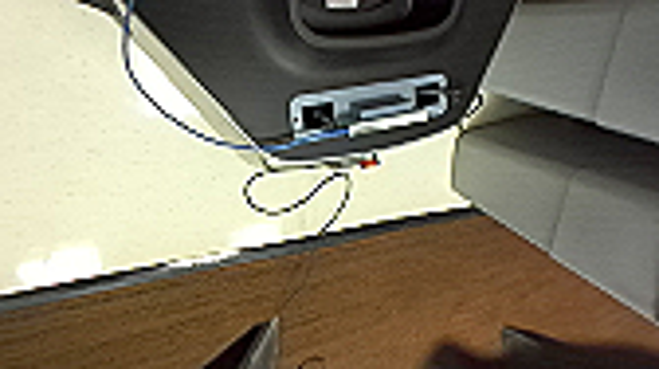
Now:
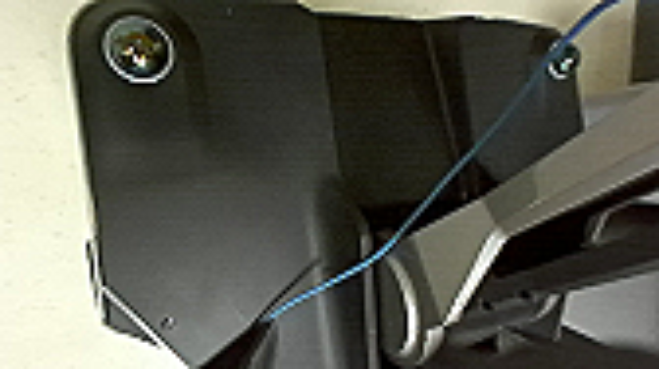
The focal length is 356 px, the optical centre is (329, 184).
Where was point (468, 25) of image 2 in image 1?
out of view
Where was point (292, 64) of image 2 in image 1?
out of view
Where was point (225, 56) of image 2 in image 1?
out of view
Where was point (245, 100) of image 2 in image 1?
out of view
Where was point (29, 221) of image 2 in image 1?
out of view
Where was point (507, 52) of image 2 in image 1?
out of view
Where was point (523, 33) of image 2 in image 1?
out of view
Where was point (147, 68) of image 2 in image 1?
out of view
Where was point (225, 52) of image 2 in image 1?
out of view
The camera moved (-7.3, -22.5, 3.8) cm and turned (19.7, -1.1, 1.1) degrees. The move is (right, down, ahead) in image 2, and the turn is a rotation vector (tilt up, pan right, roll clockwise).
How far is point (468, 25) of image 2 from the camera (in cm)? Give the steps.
In image 1: out of view, so can't triangulate
Depth by eye ≈ 45.7 cm
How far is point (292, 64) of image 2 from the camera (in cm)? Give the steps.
In image 1: out of view, so can't triangulate
Depth by eye ≈ 35.6 cm
